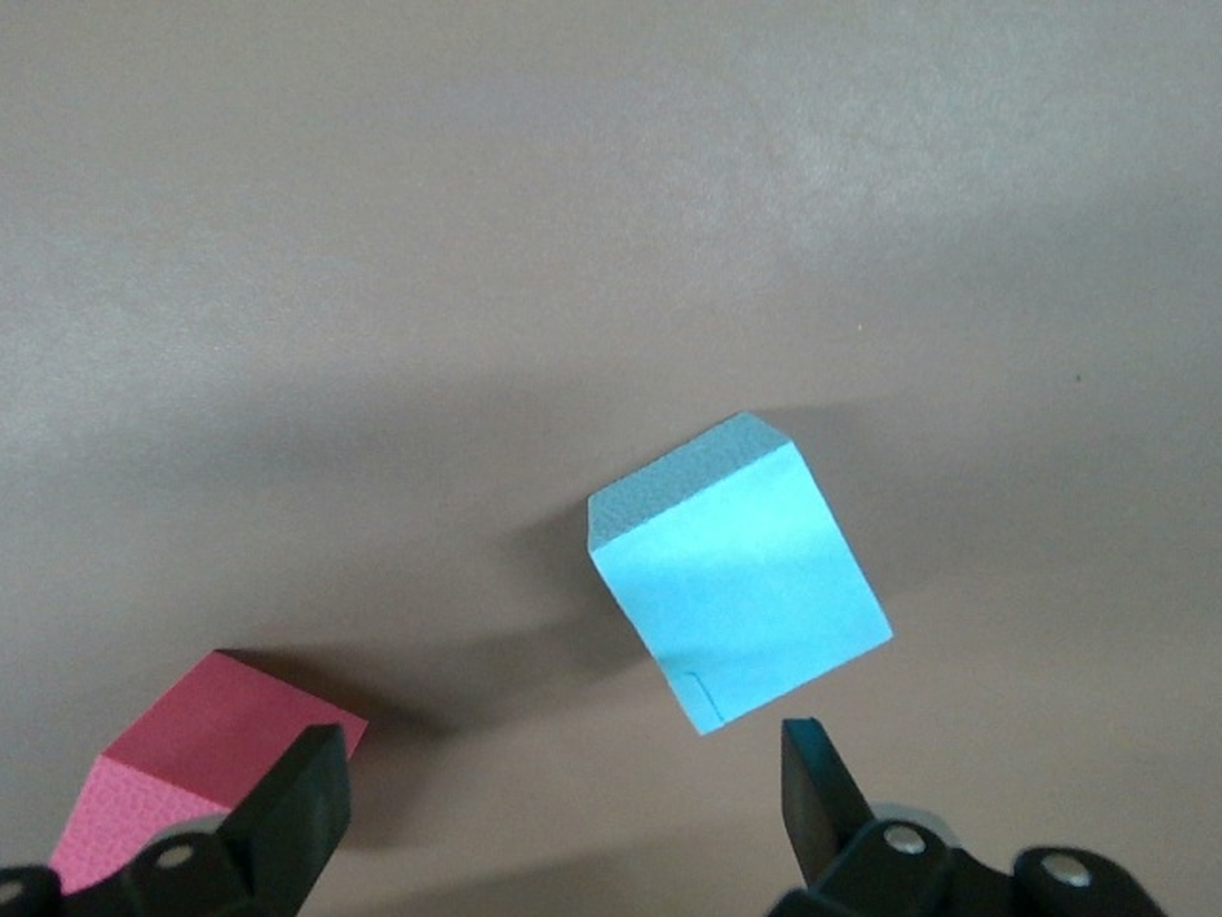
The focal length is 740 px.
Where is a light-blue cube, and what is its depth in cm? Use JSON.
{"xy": [718, 549], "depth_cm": 18.7}
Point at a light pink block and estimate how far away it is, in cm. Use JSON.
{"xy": [201, 746], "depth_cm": 21.5}
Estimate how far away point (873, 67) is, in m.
0.22
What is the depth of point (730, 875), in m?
0.28
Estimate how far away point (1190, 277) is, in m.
0.23
